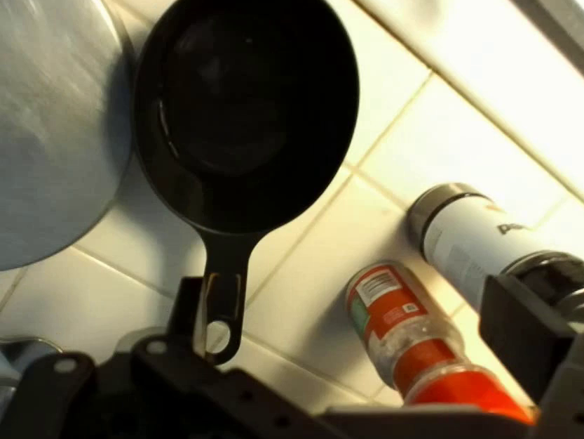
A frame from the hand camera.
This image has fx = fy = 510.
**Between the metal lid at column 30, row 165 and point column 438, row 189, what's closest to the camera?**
metal lid at column 30, row 165

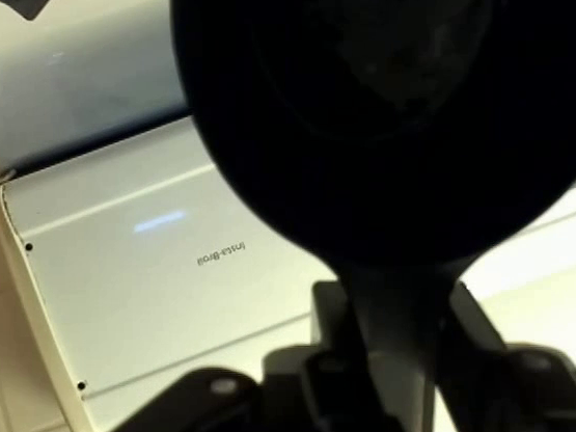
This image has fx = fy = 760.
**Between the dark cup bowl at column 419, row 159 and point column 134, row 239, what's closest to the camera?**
dark cup bowl at column 419, row 159

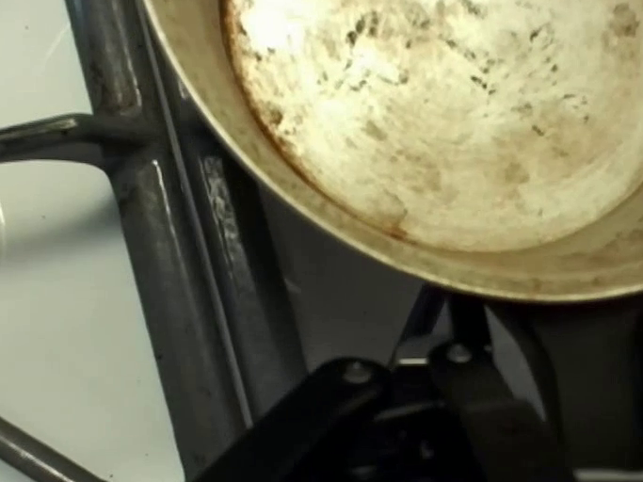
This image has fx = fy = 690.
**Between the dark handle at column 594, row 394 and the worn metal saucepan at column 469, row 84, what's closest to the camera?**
dark handle

